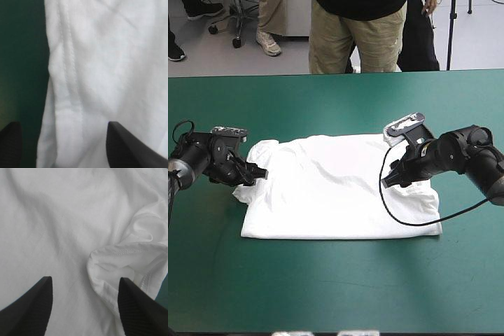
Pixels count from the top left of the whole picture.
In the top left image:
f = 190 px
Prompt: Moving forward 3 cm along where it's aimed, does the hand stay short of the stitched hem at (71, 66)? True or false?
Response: false

